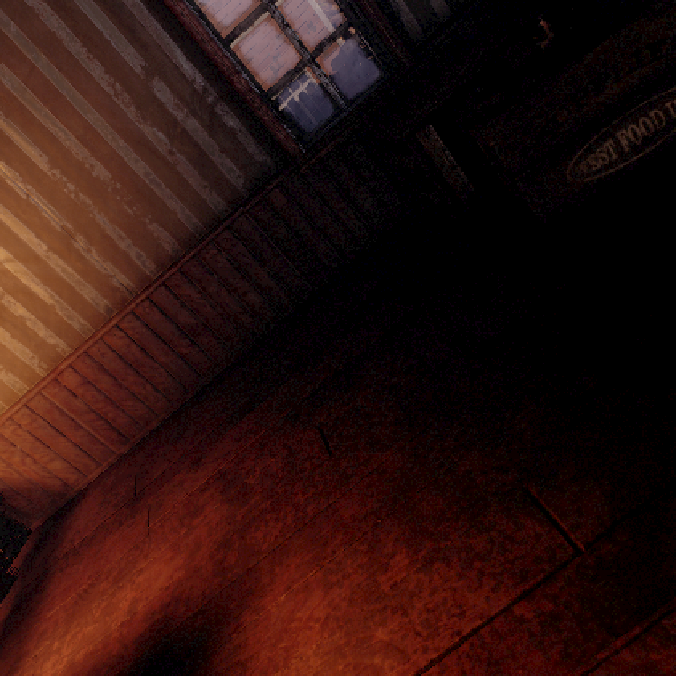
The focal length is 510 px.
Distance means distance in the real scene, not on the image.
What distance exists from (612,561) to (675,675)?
27cm

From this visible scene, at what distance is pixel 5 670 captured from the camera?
2.87m

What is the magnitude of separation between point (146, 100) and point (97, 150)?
1.53ft

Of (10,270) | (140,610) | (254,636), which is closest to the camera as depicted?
(254,636)

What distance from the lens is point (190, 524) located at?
108 inches

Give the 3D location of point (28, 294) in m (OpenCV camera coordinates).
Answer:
(-2.19, -0.30, 3.38)

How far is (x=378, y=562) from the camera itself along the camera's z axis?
187 cm

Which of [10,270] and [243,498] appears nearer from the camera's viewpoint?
[243,498]

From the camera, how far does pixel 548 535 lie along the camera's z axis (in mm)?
1593

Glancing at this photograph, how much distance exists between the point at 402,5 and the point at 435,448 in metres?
2.88

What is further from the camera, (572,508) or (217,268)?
(217,268)

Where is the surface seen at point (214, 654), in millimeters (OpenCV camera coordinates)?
(-484, 1183, 2038)

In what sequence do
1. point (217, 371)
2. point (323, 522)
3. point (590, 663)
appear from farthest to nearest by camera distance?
point (217, 371) > point (323, 522) > point (590, 663)

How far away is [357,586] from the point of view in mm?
1859

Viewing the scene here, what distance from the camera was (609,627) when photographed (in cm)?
136

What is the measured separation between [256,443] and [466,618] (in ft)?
5.13

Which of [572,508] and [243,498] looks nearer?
[572,508]

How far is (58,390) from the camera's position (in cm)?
367

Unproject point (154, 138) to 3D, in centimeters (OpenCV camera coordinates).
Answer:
(-123, -133, 319)

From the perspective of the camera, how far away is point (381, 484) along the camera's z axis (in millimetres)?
2114

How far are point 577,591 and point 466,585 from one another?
12.0 inches

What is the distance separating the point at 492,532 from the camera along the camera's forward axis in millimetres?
1700

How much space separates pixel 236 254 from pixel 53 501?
97.7 inches
